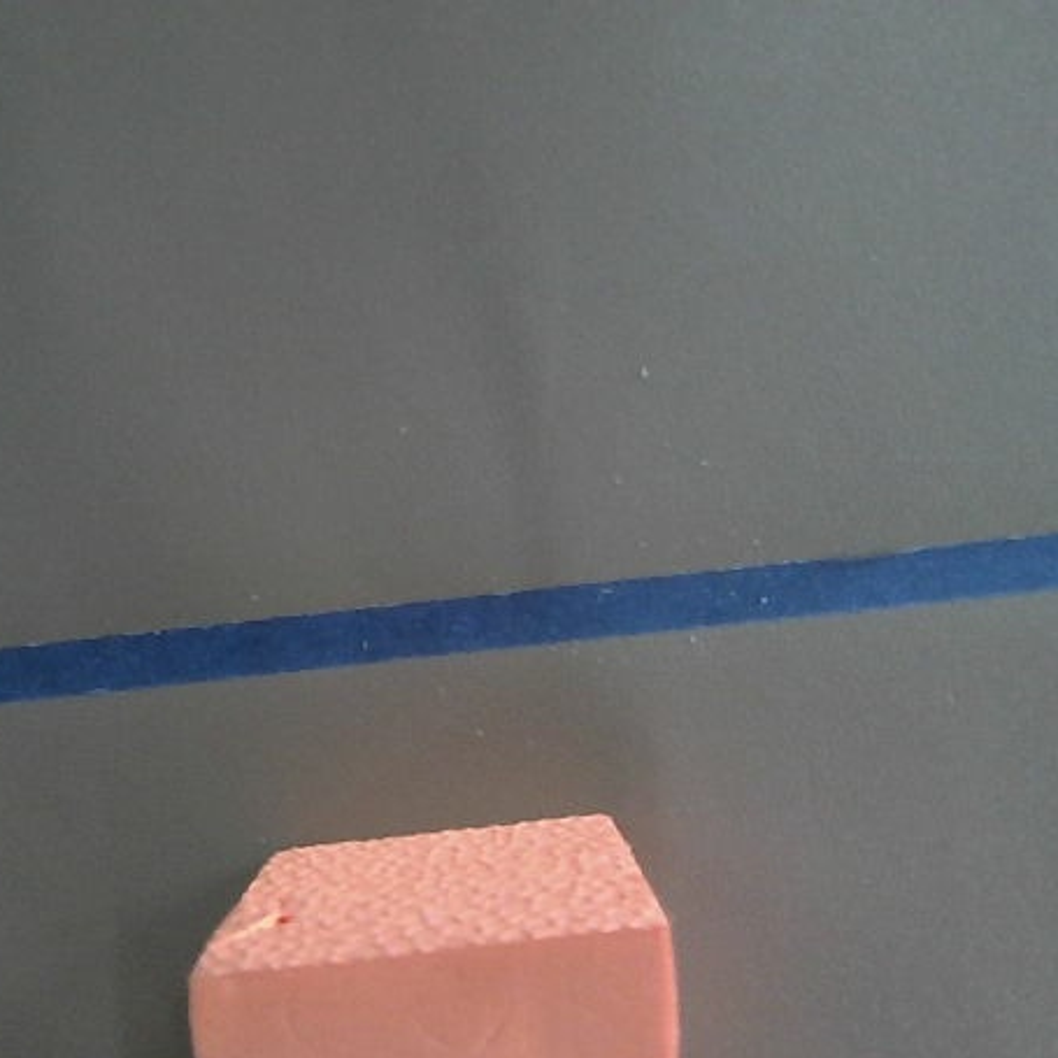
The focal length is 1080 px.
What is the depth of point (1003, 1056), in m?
0.184
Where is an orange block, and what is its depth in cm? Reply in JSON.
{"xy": [431, 977], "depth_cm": 12.8}
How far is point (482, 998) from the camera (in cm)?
12.8
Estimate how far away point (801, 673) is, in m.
0.187
